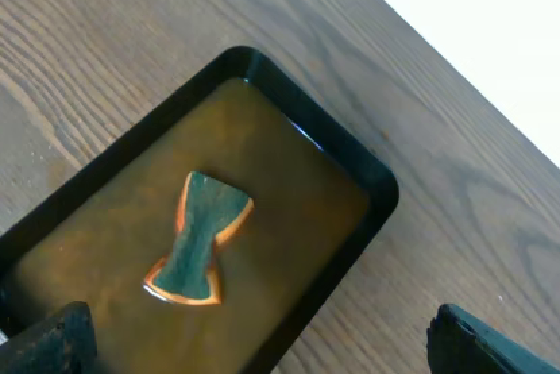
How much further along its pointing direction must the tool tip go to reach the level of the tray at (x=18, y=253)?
Approx. 173 mm

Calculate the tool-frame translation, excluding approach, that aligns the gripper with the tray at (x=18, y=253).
Left 168 mm, down 109 mm

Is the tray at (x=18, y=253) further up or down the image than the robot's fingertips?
Up

